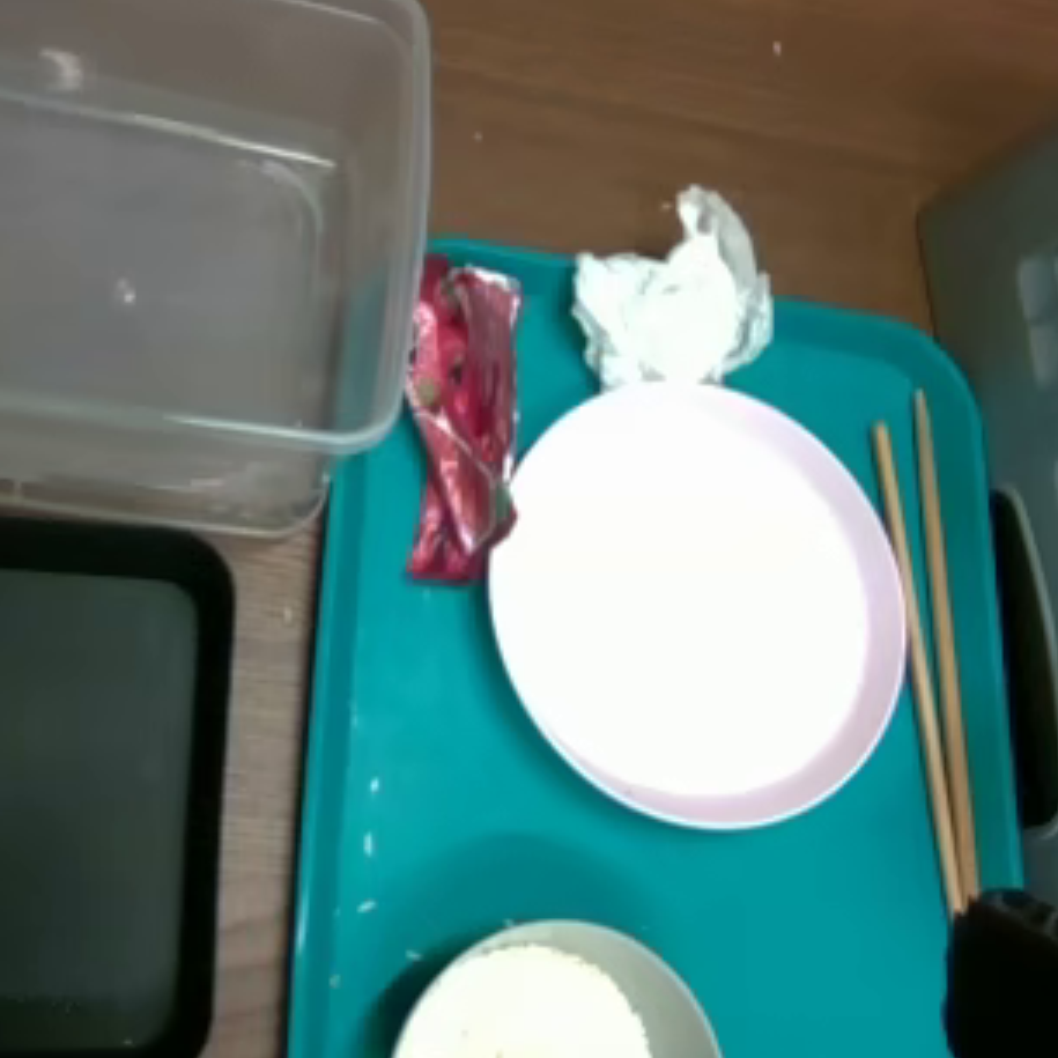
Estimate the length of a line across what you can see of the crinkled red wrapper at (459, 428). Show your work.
Physical span ≈ 12.9 cm
Opposite edges: (453, 582), (467, 270)
Span in the image = √((467 − 453)² + (582 − 270)²) = 312 px
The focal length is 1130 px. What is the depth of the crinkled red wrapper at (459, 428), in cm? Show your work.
Depth = focal length × physical span / span in the image = 1130 × 12.9 / 312 = 46.7 cm
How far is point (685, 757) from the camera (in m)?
0.457
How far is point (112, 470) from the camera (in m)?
0.407
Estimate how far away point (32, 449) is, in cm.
38.8
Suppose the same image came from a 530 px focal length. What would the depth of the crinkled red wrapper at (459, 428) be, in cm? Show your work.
Depth = focal length × physical span / span in the image = 530 × 12.9 / 312 = 21.9 cm
